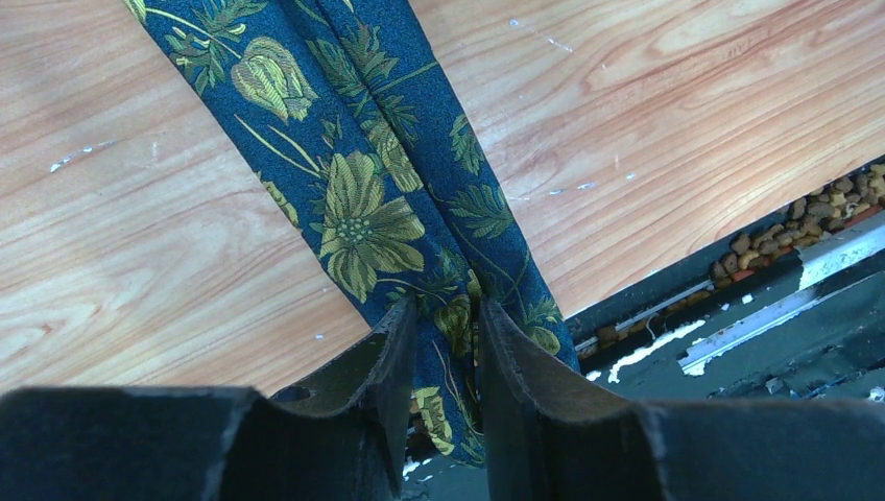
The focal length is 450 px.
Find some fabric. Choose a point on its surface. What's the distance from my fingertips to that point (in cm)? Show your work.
Where the fingertips would meet: pixel (446, 307), depth ≈ 14.9 cm
Fabric: pixel (314, 75), depth ≈ 12.3 cm
Forward = object depth - fingertip depth = 12.3 - 14.9 = -2.6 cm
Right of the fingertips ≈ -3.6 cm
Down from the fingertips ≈ -6.6 cm
Straight-line distance = √(forward² + right² + down²) = √((-2.6)² + (-3.6)² + (-6.6)²) = 8.0 cm
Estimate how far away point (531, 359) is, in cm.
9.3
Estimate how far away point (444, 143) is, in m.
0.14
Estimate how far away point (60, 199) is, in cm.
12.3
